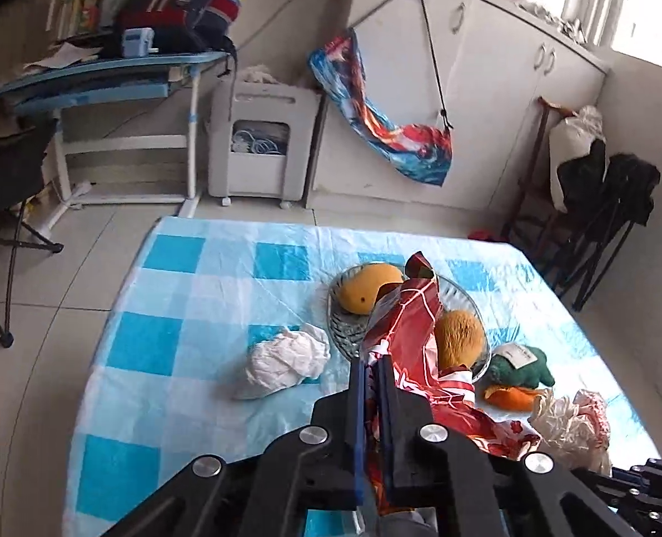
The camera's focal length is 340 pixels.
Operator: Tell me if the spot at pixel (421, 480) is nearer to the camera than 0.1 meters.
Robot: Yes
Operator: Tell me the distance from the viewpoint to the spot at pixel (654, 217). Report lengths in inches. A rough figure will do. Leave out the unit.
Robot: 35
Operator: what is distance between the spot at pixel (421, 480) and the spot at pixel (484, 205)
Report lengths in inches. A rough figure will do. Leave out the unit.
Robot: 60
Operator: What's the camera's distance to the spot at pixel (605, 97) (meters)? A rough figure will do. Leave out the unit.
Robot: 1.04
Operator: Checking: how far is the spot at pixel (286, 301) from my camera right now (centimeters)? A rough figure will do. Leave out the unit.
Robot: 30
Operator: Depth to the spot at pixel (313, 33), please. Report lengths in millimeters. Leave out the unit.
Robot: 1060
